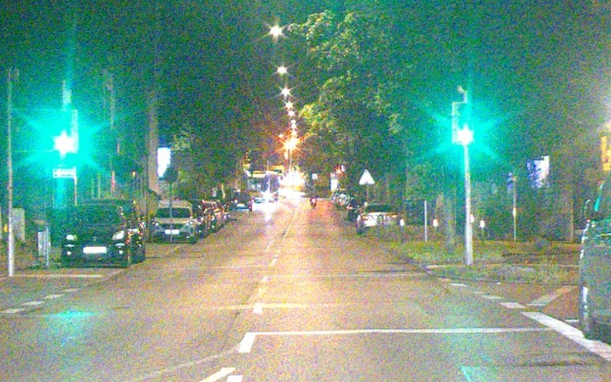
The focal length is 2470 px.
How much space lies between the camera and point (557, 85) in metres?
59.1

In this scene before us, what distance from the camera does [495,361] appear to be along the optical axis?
880 inches

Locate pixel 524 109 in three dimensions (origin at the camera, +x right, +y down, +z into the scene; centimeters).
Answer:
(544, -201, 6127)

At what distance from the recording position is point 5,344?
88.5 feet

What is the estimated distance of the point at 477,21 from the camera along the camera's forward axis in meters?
57.5

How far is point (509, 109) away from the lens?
198 ft

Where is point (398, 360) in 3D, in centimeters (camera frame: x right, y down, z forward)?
(85, 153, 2250)

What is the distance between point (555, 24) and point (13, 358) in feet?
152

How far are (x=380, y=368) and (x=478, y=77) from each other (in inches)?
1410

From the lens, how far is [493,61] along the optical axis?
56614mm

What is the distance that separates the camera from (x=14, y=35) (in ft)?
222

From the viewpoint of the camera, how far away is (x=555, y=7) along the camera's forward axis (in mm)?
62783

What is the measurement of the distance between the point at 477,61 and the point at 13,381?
1433 inches

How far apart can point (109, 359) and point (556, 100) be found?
36.8 meters

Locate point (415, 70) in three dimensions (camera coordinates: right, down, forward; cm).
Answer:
(259, -283, 5831)

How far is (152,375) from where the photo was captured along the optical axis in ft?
69.9
